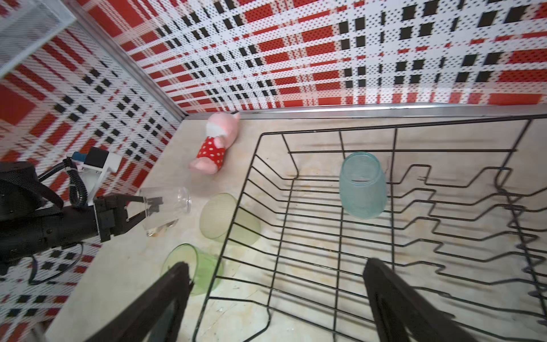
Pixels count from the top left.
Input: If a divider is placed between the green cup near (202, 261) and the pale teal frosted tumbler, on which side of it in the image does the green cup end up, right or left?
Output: left
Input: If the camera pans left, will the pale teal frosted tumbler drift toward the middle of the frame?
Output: no
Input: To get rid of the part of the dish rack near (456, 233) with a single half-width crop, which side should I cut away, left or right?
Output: right
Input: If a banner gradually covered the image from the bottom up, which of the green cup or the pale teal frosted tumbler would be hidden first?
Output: the green cup
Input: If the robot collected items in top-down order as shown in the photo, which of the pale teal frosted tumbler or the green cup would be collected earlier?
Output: the pale teal frosted tumbler
